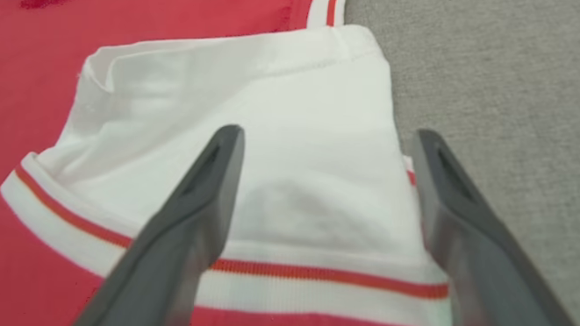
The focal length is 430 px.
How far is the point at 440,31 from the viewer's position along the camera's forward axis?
0.580ft

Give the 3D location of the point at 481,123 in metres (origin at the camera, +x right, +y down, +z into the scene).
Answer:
(0.067, -0.014, 0.145)

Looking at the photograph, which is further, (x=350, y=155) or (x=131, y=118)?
(x=131, y=118)

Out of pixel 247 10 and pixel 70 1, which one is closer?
pixel 247 10

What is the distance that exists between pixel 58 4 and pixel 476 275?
28.8 centimetres

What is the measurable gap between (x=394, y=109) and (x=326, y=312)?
0.079m

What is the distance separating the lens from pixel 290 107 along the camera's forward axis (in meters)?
0.162

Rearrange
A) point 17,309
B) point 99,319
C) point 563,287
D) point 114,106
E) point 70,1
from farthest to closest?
point 70,1
point 114,106
point 17,309
point 563,287
point 99,319

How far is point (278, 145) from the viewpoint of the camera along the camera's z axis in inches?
5.94

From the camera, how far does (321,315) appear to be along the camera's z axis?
115 mm

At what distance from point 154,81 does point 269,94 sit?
0.044 metres

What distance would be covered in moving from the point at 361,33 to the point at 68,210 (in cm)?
12.9

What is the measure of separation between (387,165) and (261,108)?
55 millimetres

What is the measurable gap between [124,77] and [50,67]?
0.091m

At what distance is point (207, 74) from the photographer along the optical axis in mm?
171

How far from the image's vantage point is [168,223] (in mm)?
81

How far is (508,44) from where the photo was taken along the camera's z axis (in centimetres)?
16.4

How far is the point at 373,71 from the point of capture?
0.546 ft

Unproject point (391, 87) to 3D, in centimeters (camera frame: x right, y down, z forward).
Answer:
(4.0, -3.0, 16.4)

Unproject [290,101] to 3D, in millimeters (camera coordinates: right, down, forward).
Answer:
(0, -24, 164)

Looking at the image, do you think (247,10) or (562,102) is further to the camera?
(247,10)

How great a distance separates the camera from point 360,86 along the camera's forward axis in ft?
0.534

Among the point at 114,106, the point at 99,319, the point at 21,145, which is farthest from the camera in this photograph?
the point at 21,145
